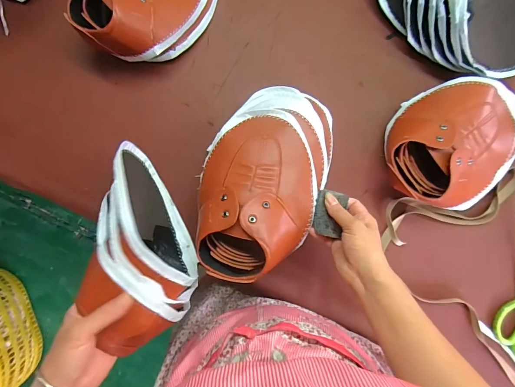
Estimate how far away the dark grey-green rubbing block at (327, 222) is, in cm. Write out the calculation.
Edge pixels: (334, 191), (324, 237)
True size ~ 6.9 cm
Apparent size = sqrt((334 - 324)**2 + (237 - 191)**2) = 47 px
Focal length ~ 310 px
Depth = focal length * true size / apparent size = 310 * 6.9 / 47 = 45.5 cm
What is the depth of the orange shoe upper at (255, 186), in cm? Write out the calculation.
Edge pixels: (254, 111), (253, 281)
True size ~ 24.6 cm
Apparent size = sqrt((254 - 253)**2 + (281 - 111)**2) = 170 px
Depth = focal length * true size / apparent size = 310 * 24.6 / 170 = 44.9 cm
